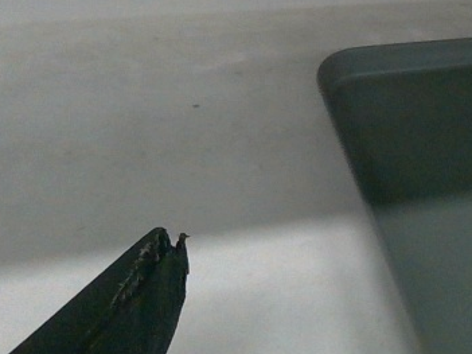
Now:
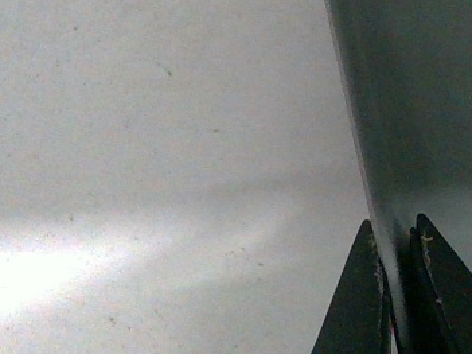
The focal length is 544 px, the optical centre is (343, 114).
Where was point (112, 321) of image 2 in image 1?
[251, 270]
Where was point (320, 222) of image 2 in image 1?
[346, 224]
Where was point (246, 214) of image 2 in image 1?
[309, 224]
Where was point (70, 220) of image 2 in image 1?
[223, 232]
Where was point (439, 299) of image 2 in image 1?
on the gripper
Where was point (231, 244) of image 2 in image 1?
[303, 237]
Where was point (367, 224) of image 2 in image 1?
on the gripper
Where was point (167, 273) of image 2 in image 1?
[274, 250]
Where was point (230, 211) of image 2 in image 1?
[301, 223]
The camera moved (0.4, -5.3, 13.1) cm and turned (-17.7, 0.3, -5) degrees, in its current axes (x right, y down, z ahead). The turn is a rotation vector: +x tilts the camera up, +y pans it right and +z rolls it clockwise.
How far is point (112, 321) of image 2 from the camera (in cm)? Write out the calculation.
Match in image 1: (251, 270)
Lens distortion: small
With the camera's turn undone = (251, 270) rotated by (17.7, -0.3, 5) degrees = (246, 90)
Disparity in y = 90 - 321 = -231 px
Pixels from centre = 90 - 114 = -24 px
Depth = (focal length * move down - pixels from centre * move ahead) / disparity = (544 * (-5.3) - (-24) * 13.1) / (-231) = (-2883.2 - (-314.4)) / (-231) = -2568.8 / (-231) = 11.1 cm
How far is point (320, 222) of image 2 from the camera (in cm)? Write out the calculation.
Match in image 1: (346, 224)
Lens distortion: small
With the camera's turn undone = (346, 224) rotated by (17.7, -0.3, 5) degrees = (341, 54)
Disparity in y = 54 - 222 = -168 px
Pixels from centre = 54 - 114 = -60 px
Depth = (focal length * move down - pixels from centre * move ahead) / disparity = (544 * (-5.3) - (-60) * 13.1) / (-168) = (-2883.2 - (-786)) / (-168) = -2097.2 / (-168) = 12.5 cm
